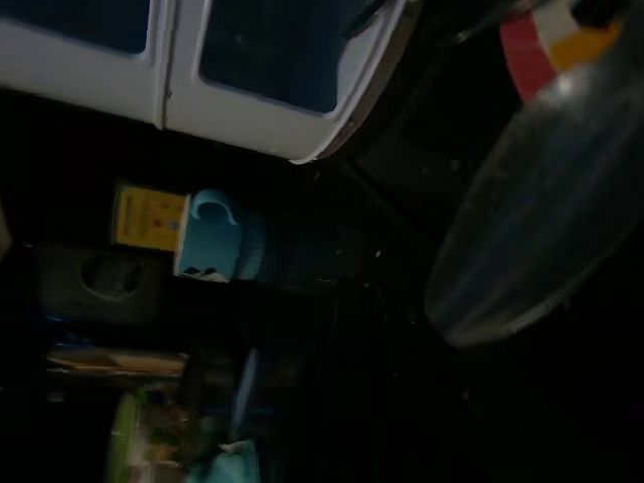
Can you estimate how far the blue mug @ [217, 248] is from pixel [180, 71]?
22.4 cm
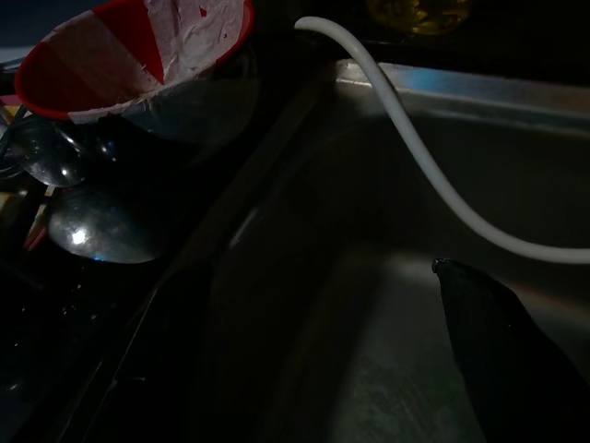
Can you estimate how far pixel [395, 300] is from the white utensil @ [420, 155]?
17.2 cm
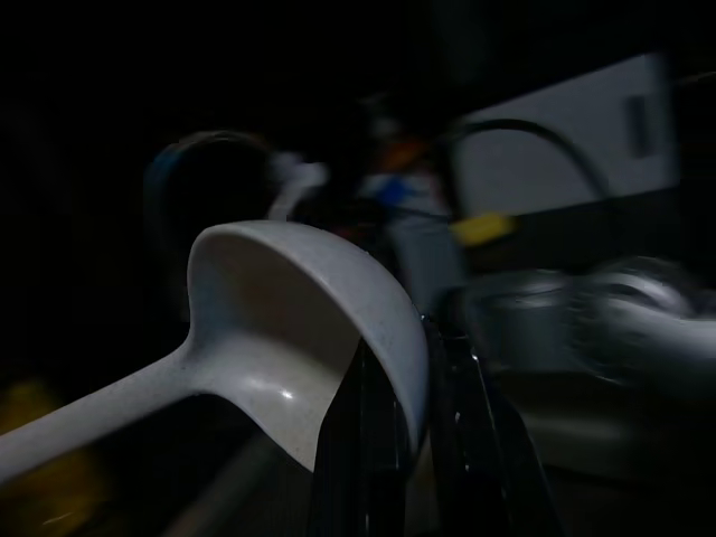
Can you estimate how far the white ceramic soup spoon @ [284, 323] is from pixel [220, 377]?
2.8 cm
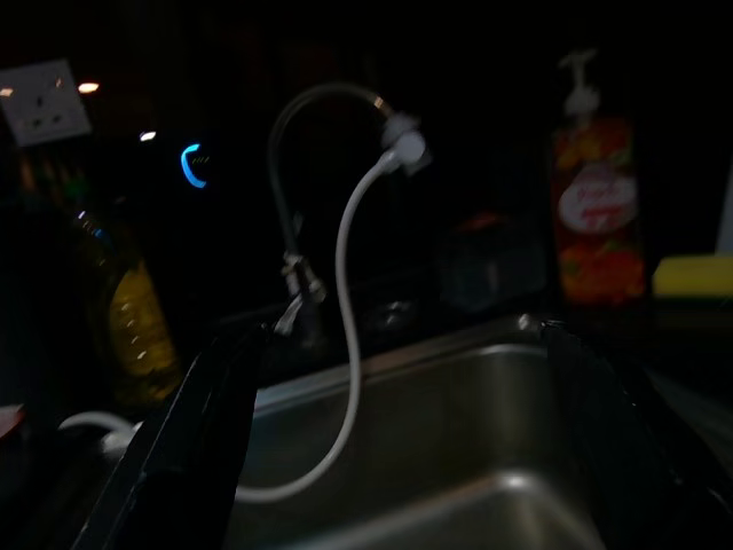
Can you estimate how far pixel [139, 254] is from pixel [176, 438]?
52.4 cm
